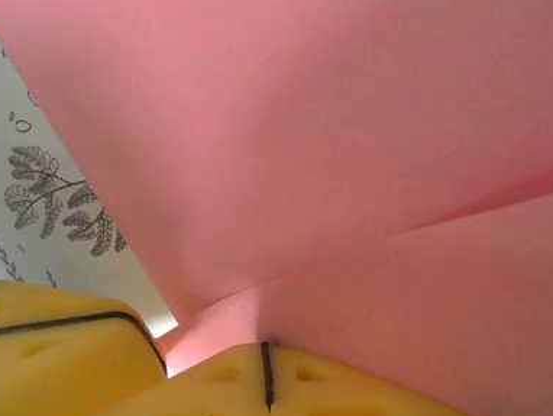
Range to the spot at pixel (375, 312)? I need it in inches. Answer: About 2.9 in from the camera.
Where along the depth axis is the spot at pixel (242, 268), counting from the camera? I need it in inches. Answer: Looks like 3.5 in.
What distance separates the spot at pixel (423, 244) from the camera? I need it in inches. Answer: That's 2.6 in.
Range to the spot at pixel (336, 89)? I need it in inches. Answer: About 2.5 in from the camera.
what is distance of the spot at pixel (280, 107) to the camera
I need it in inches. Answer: Maybe 2.7 in.
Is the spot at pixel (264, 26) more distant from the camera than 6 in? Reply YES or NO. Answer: NO
